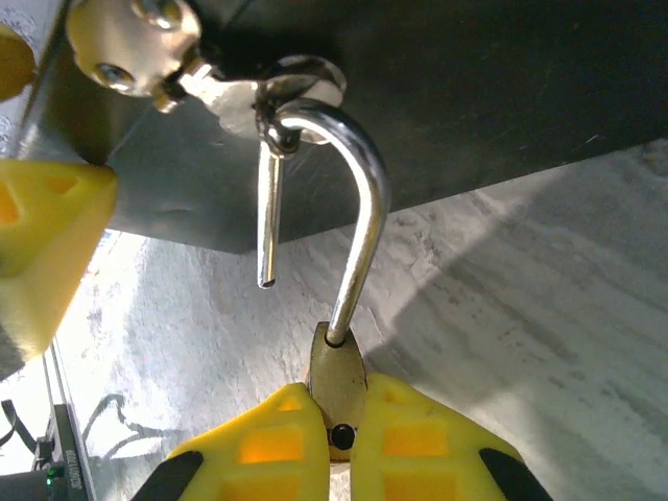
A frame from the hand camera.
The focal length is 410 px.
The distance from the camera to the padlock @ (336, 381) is 8.6 centimeters.
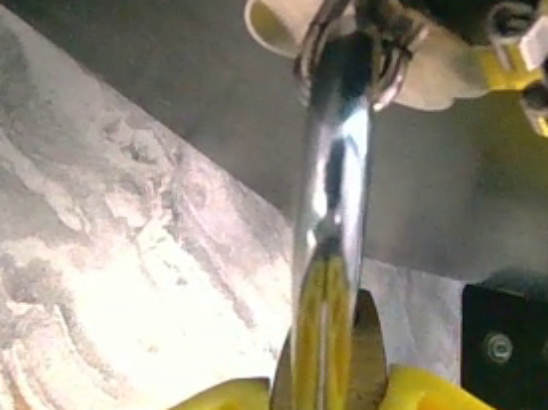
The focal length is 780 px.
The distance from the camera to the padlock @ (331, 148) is 5.8 centimeters.
